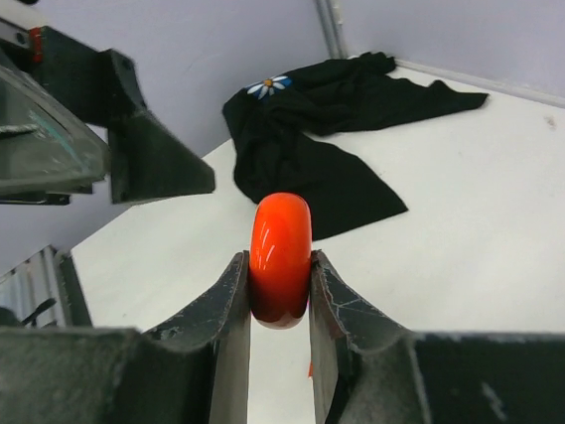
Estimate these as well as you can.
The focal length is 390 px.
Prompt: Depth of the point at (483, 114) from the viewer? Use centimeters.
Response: It's roughly 58 centimeters from the lens.

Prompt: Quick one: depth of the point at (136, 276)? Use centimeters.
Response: The camera is 59 centimeters from the point at (136, 276).

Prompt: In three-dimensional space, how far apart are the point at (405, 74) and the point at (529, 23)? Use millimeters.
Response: Close to 234 millimeters.

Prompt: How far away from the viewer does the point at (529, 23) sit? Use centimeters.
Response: The depth is 51 centimeters.

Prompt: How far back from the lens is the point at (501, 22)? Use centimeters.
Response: Roughly 54 centimeters from the viewpoint.

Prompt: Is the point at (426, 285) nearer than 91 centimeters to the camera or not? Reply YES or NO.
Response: YES

